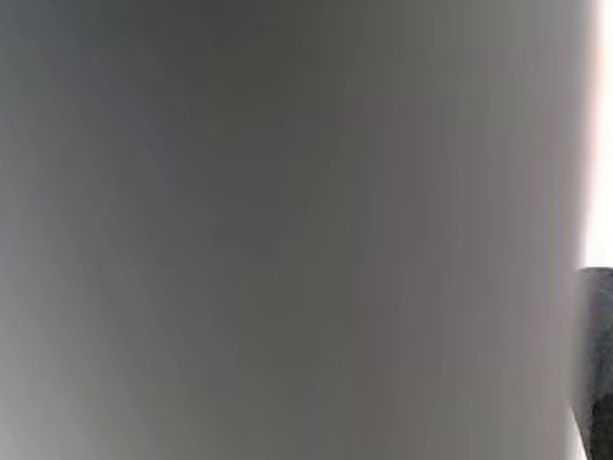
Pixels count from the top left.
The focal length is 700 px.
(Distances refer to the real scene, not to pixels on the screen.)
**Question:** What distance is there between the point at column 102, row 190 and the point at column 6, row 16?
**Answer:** Around 1.2cm.

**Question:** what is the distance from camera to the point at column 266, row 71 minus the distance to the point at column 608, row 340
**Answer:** Around -2.4cm.

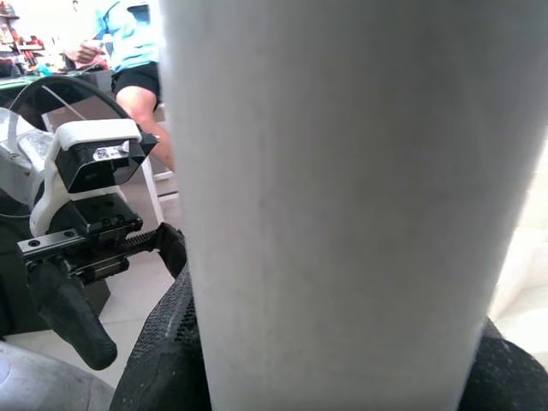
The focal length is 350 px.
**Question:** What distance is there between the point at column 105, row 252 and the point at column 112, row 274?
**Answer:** Around 1.7cm.

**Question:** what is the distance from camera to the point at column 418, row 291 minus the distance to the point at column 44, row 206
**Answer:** Around -17.3cm.

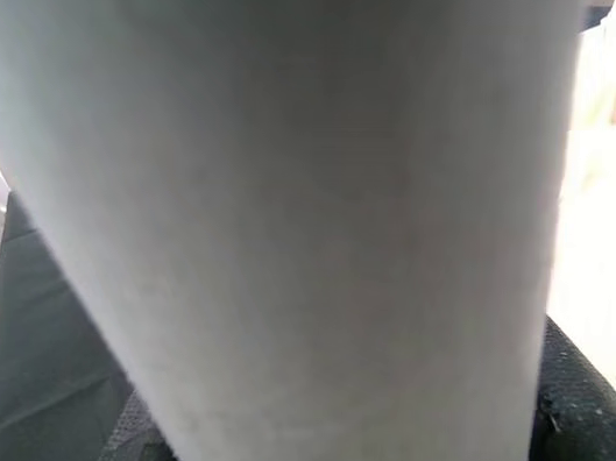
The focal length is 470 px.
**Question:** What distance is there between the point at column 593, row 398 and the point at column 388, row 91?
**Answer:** Around 4.9cm.

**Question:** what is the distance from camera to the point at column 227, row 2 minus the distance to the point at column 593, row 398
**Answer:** Around -2.4cm.

